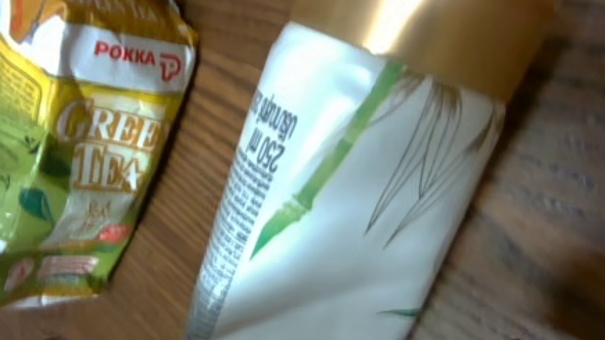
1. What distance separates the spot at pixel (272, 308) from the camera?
The spot at pixel (272, 308) sits about 10.1 cm away.
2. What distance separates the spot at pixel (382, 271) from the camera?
The spot at pixel (382, 271) sits about 10.1 cm away.
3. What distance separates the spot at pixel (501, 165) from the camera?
The spot at pixel (501, 165) sits about 11.1 cm away.
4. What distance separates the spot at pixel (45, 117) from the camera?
The spot at pixel (45, 117) sits about 13.6 cm away.
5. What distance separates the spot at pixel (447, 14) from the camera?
The spot at pixel (447, 14) sits about 8.2 cm away.
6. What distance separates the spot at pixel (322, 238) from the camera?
The spot at pixel (322, 238) sits about 9.4 cm away.
